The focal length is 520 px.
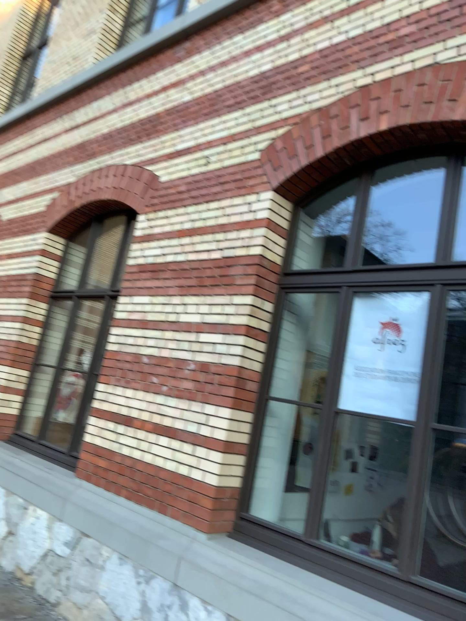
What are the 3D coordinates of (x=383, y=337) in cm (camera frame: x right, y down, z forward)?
(91, 20, 309)

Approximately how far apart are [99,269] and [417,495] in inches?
134

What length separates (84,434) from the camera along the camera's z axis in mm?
4188

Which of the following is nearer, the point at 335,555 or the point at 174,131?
the point at 335,555

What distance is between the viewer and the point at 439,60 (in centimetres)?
298

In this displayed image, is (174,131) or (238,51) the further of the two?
(174,131)

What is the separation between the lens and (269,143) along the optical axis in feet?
12.3

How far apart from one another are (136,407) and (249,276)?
131 cm

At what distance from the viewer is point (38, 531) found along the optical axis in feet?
13.4

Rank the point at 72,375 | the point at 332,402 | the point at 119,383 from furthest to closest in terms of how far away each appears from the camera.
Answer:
1. the point at 72,375
2. the point at 119,383
3. the point at 332,402

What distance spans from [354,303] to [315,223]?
1.62 meters

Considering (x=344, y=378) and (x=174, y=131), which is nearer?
(x=344, y=378)

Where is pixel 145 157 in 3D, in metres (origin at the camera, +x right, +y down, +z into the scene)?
(-0.79, -1.33, 4.70)

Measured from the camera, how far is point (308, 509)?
3027 mm

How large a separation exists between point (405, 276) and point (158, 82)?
3195mm

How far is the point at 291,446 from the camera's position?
14.0 ft

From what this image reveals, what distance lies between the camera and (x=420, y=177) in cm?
383

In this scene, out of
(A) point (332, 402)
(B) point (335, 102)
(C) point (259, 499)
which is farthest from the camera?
(C) point (259, 499)

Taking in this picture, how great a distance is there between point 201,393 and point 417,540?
1557 millimetres

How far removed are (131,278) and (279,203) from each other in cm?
144

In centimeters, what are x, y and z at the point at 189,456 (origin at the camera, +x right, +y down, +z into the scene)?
(-29, 102, 344)

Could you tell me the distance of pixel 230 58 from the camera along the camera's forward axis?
14.1 feet

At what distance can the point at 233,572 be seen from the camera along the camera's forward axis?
285 cm
